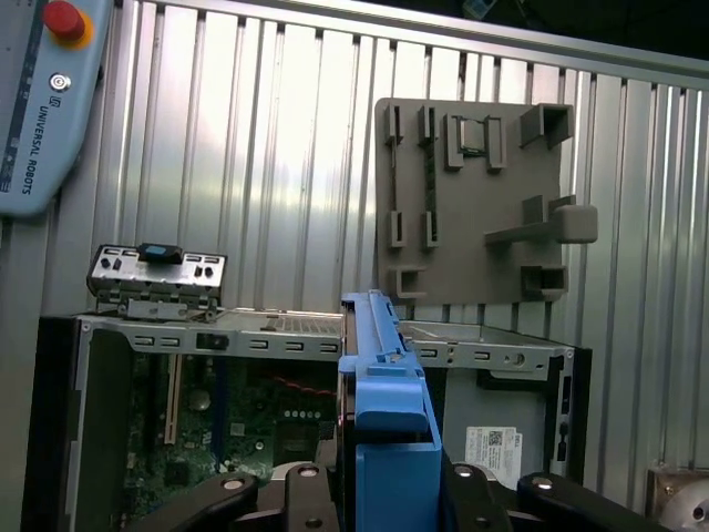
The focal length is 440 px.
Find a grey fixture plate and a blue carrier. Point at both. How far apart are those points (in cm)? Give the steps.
Grey fixture plate: at (465, 212), depth ≈ 46.8 cm
Blue carrier: at (382, 378), depth ≈ 12.2 cm
Gap in the image plane ≈ 14.5 cm
Depth gap = 46.8 - 12.2 = 34.6 cm
Straight-line distance = √(gap in the image plane² + depth gap²) = √(14.5² + 34.6²) = 37.5 cm
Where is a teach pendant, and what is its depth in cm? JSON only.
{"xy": [43, 111], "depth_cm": 38.4}
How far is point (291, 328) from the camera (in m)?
0.302
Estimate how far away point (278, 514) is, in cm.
10.1
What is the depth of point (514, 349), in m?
0.299
